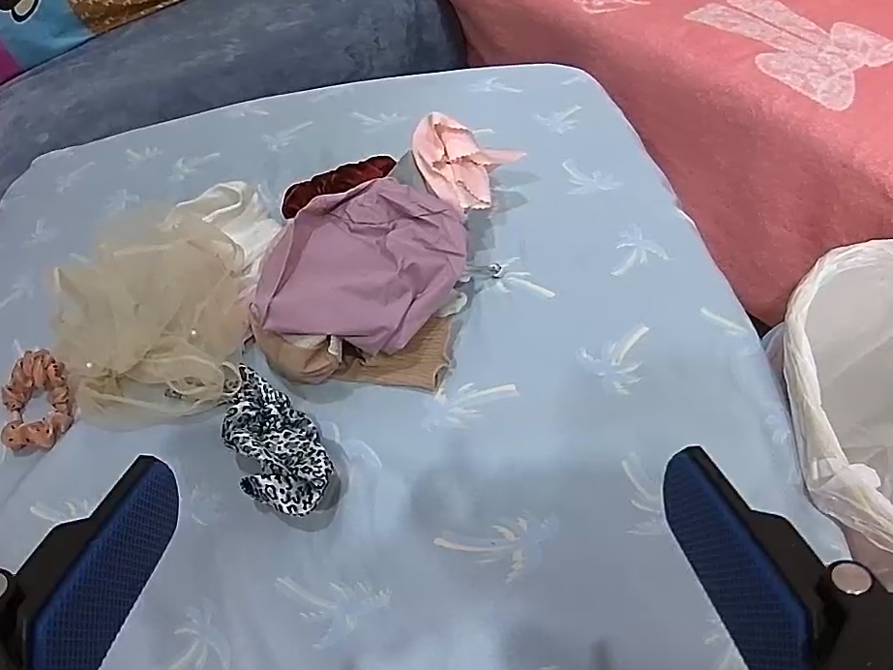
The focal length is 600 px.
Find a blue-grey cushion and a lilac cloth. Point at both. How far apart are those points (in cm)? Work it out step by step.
Blue-grey cushion: at (309, 24), depth: about 79.4 cm
Lilac cloth: at (368, 260), depth: about 32.0 cm
Offset across the image: about 38.7 cm
Depth offset = 79.4 - 32.0 = 47.4 cm
Distance = sqrt(offset across the image^2 + depth offset^2) = sqrt(38.7^2 + 47.4^2) = 61.2 cm
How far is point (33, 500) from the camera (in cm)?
29.7
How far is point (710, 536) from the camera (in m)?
0.088
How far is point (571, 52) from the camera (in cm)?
63.0
